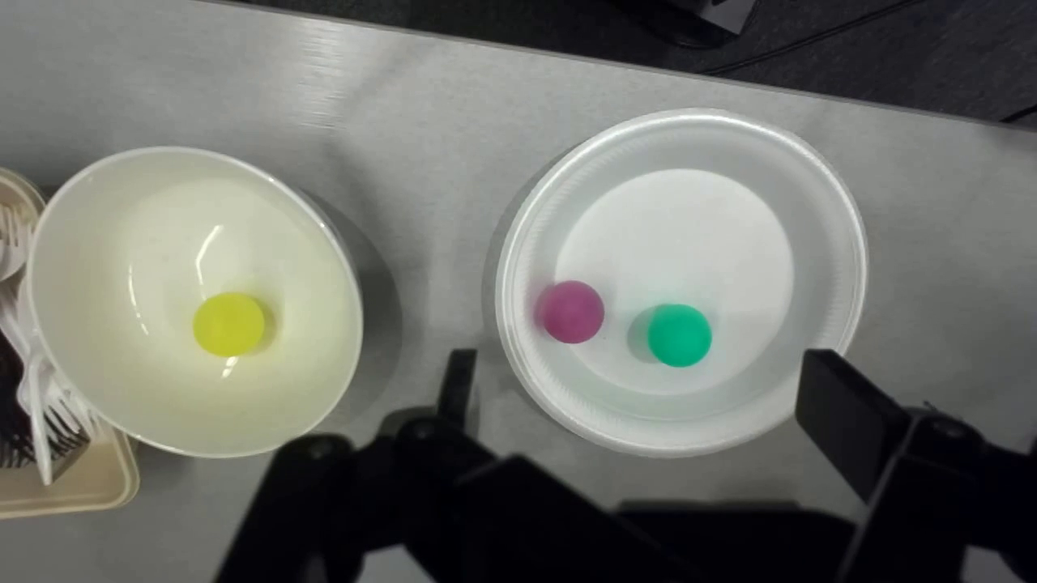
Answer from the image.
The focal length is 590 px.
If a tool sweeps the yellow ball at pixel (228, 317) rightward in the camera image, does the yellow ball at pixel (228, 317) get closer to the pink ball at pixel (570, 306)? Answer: yes
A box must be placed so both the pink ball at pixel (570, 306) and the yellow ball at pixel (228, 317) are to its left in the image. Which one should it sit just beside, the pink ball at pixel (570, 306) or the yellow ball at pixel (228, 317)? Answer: the pink ball
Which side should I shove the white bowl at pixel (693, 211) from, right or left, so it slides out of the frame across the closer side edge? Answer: left
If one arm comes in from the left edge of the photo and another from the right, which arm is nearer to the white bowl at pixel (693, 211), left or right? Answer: right
